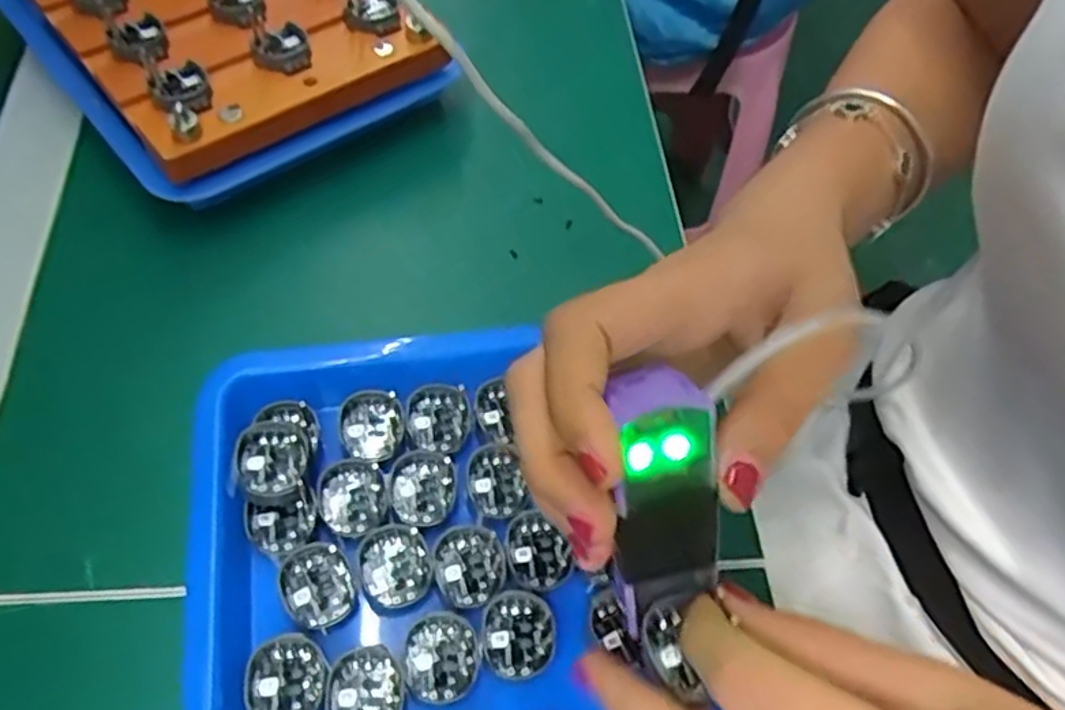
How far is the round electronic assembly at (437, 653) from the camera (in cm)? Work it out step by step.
Edge pixels: (443, 611), (443, 705)
Real span ≈ 3.1 cm
Span in the image = 705 - 611 = 94 px
Focal length ≈ 790 px
Depth = focal length * real span / span in the image = 790 * 3.1 / 94 = 26.1 cm
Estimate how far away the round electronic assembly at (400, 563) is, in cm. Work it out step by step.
Edge pixels: (395, 523), (395, 613)
Real span ≈ 3.2 cm
Span in the image = 613 - 523 = 90 px
Depth = focal length * real span / span in the image = 790 * 3.2 / 90 = 28.1 cm
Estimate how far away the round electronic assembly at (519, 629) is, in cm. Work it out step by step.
Edge pixels: (516, 588), (516, 681)
Real span ≈ 3.2 cm
Span in the image = 681 - 588 = 93 px
Depth = focal length * real span / span in the image = 790 * 3.2 / 93 = 27.2 cm
